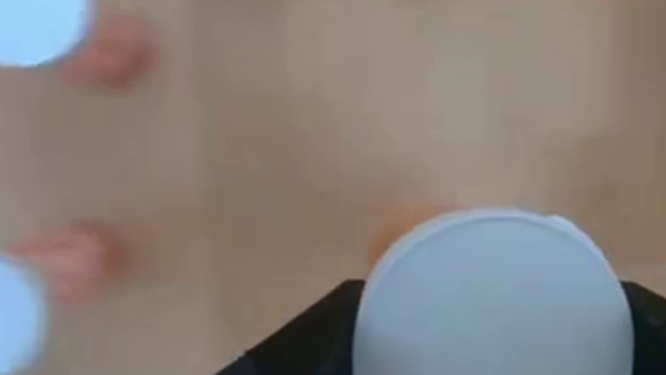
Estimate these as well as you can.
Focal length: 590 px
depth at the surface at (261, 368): 7cm.
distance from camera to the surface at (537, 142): 20cm.
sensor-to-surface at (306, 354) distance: 8cm.
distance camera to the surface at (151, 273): 19cm.
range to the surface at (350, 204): 19cm.
